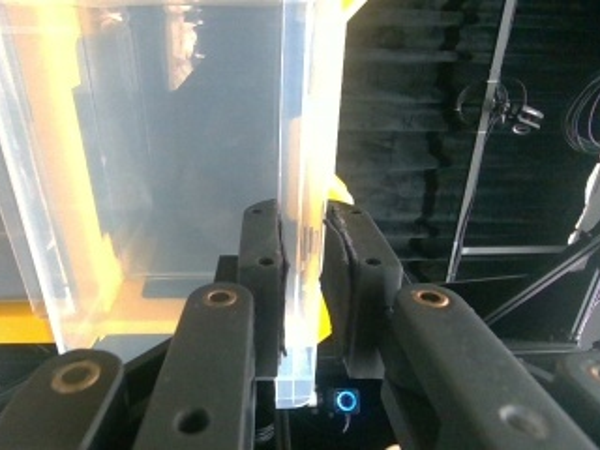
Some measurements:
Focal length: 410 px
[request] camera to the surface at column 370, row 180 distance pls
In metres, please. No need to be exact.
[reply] Around 2.03 metres.
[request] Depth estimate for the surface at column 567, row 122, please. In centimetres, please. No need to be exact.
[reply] Around 115 centimetres.
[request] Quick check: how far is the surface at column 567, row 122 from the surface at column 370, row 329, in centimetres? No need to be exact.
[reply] Around 131 centimetres.
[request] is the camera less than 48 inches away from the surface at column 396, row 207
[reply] No.
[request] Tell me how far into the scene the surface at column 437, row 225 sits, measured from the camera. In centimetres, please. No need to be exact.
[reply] Around 216 centimetres.
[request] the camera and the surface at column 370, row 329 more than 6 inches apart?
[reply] No.
